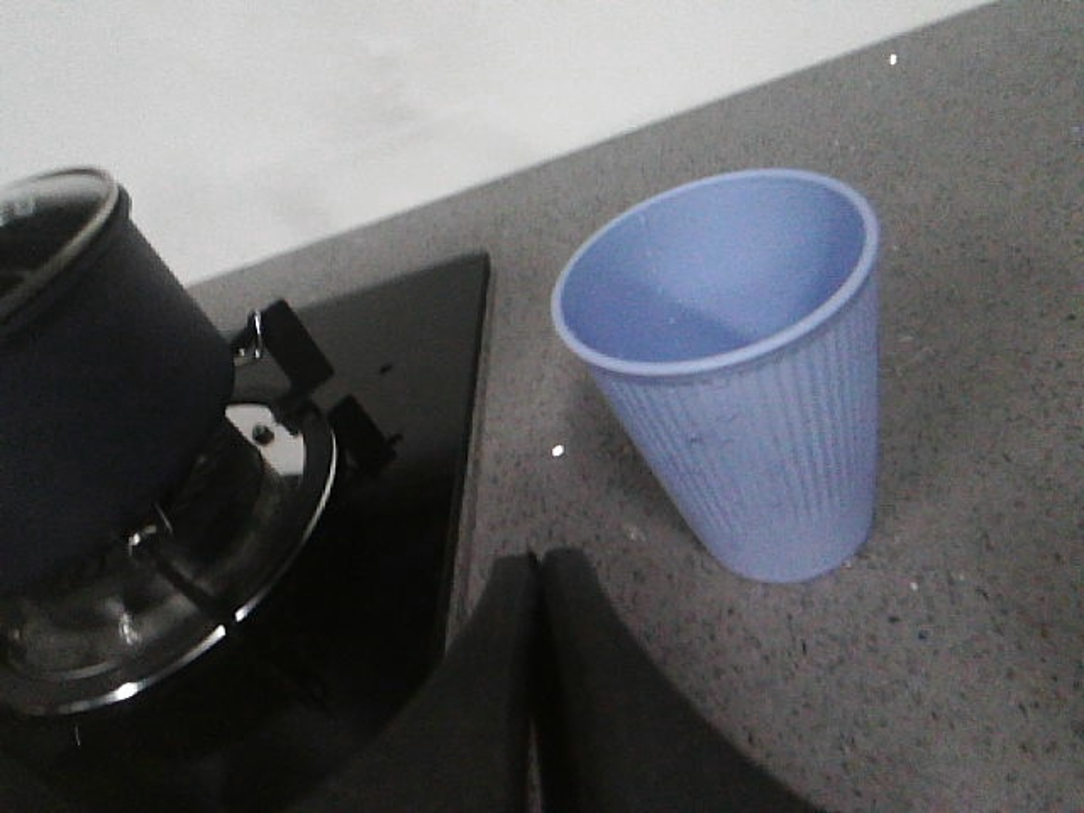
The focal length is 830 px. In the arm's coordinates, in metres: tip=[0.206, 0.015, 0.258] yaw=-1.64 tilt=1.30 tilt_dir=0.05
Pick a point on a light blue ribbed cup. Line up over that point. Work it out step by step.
Light blue ribbed cup: pixel (717, 309)
Where the gripper would land: below the image
Offset right in the image ≈ 0.033 m
Offset up in the image ≈ 0.144 m
Image right, in the arm's axes = (cos(yaw), sin(yaw)) = (cos(-1.64), sin(-1.64)) = (-0.069, -0.998)
Image up, in the arm's axes = (-sin(yaw), cos(yaw)) = (0.998, -0.069)
Move = offset right × image right + offset up × image up = 0.033 × (-0.069, -0.998) + 0.144 × (0.998, -0.069) = (0.141, -0.043) m
Target = tip + move = (0.206, 0.015) + (0.141, -0.043) = (0.347, -0.028) m
Distance to move = √(0.141² + (-0.043)²) = 0.147 m
Lined up before the move (within 0.02 m)? 0.147 ≥ 0.02, so no
